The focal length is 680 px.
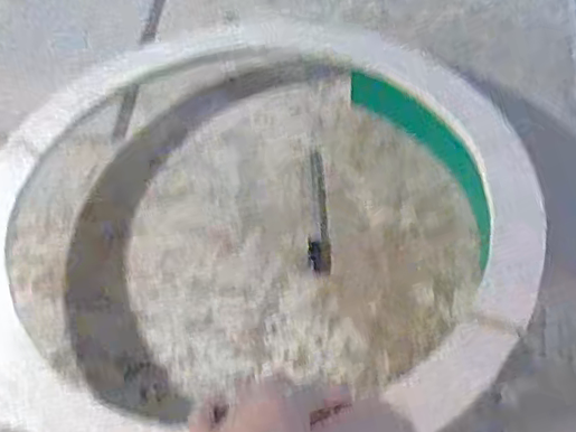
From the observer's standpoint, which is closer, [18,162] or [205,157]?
[18,162]

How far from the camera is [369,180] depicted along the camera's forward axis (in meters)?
0.692

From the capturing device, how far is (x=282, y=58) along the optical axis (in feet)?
2.638

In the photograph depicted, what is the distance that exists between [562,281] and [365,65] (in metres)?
0.303

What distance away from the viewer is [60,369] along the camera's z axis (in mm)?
583

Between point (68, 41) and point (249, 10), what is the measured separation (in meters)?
0.230

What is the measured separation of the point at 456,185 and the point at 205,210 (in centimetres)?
25.4

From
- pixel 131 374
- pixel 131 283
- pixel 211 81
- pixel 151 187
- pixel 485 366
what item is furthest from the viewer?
pixel 211 81

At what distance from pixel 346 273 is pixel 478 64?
33.4cm

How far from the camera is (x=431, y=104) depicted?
0.653 m

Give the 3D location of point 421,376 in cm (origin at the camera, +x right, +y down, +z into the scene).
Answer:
(9.7, 11.7, 48.8)

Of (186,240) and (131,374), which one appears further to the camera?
(186,240)

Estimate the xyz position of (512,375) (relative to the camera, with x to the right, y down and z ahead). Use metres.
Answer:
(0.185, 0.131, 0.550)

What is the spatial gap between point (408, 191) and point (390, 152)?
0.185 feet

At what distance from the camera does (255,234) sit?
2.155 ft

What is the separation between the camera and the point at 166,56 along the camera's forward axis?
814 millimetres

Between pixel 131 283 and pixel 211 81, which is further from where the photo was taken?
pixel 211 81

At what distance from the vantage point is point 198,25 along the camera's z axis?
2.860 ft

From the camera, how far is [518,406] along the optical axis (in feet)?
1.751

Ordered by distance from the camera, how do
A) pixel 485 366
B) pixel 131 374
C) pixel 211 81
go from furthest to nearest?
pixel 211 81 → pixel 131 374 → pixel 485 366

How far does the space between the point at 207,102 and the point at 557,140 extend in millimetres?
391

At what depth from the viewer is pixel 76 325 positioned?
0.606 meters

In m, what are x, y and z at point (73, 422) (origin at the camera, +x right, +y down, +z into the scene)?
(-0.150, 0.145, 0.482)
